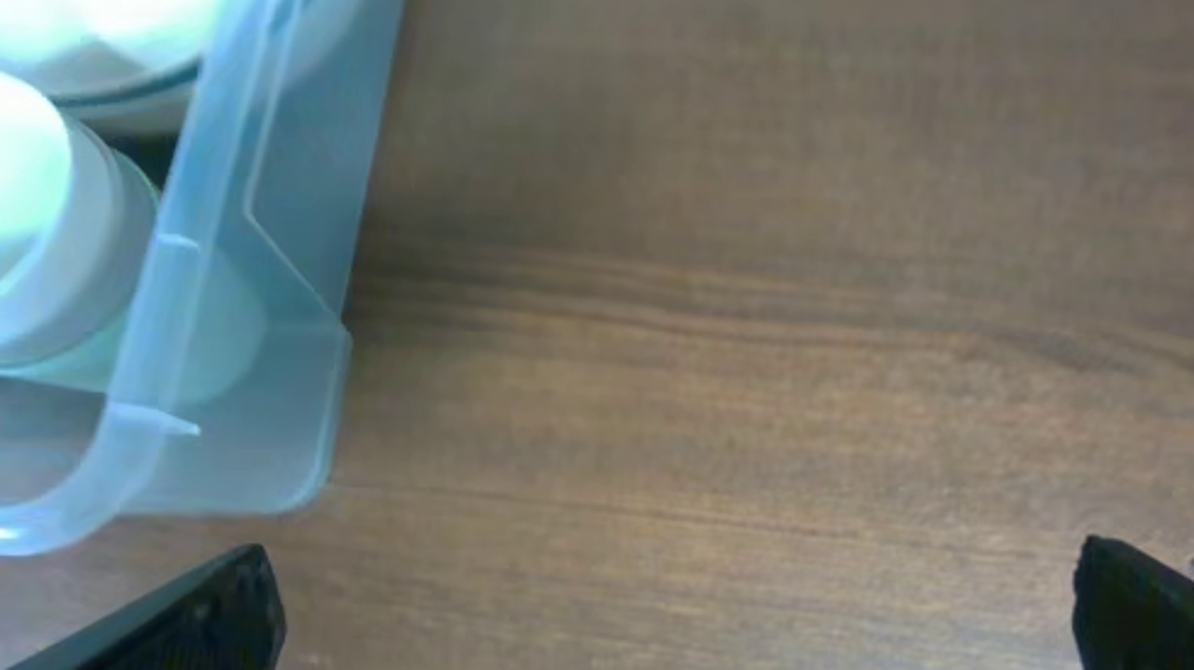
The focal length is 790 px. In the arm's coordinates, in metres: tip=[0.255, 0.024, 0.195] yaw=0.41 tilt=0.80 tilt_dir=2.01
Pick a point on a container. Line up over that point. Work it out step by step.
Container: at (23, 459)
Where the gripper would land: (673, 602)
Gap right in the picture ≈ -0.260 m
Gap up in the picture ≈ 0.050 m
Picture right, in the arm's axes = (cos(yaw), sin(yaw)) = (cos(0.41), sin(0.41)) = (0.917, 0.399)
Picture up, in the arm's axes = (-sin(yaw), cos(yaw)) = (-0.399, 0.917)
Move = gap right × picture right + gap up × picture up = -0.260 × (0.917, 0.399) + 0.050 × (-0.399, 0.917) = (-0.258, -0.058) m
Goal = tip + move = (0.255, 0.024) + (-0.258, -0.058) = (-0.003, -0.034) m
Distance to move = √((-0.258)² + (-0.058)²) = 0.264 m
Already lined up (within 0.02 m)? 0.264 ≥ 0.02, so no
